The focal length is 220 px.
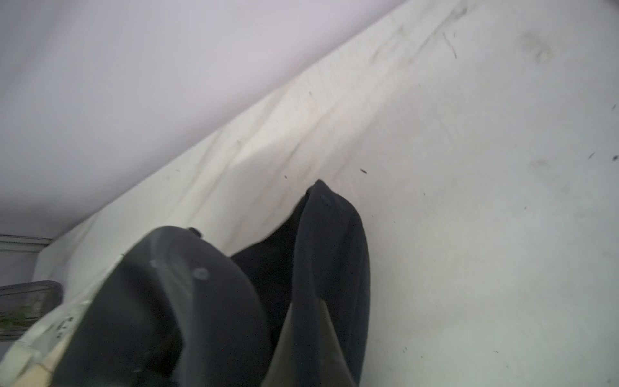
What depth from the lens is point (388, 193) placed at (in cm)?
22.0

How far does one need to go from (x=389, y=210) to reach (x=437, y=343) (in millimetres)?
107

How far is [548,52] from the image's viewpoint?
0.19 metres

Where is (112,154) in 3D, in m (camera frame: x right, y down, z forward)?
(-0.358, -0.058, 0.401)

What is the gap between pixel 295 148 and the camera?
290mm

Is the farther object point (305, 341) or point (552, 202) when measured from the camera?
point (552, 202)

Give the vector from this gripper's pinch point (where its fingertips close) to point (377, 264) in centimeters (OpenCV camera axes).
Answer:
(6.8, 1.7, 11.1)

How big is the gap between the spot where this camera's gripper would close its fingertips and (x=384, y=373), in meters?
0.14

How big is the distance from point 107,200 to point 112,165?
151 millimetres

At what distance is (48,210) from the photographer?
1.630ft

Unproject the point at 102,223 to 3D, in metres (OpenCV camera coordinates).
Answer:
(-0.450, 0.071, 0.478)

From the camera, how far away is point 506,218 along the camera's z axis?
17.3cm

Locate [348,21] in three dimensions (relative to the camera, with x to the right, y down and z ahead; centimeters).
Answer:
(5.8, -21.3, 29.5)

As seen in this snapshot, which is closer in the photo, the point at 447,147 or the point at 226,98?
the point at 447,147

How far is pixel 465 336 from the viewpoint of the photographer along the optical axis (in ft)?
0.54

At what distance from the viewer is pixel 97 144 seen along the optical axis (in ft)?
1.23

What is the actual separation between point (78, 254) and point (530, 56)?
815 millimetres

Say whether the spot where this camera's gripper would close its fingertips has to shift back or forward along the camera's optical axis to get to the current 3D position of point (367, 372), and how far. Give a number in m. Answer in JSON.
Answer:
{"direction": "forward", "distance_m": 0.092}

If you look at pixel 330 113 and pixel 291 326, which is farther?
pixel 330 113

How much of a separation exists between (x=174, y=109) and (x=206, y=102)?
53mm

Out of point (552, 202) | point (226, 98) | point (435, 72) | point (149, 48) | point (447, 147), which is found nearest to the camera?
point (552, 202)

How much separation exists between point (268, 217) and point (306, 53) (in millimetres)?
230

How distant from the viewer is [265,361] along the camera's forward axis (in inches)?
5.02

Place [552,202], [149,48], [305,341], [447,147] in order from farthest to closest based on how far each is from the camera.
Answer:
1. [149,48]
2. [447,147]
3. [552,202]
4. [305,341]

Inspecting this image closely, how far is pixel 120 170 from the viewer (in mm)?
440

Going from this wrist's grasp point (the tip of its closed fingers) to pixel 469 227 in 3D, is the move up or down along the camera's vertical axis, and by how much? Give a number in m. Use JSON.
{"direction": "up", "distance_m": 0.020}

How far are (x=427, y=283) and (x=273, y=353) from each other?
0.447 feet
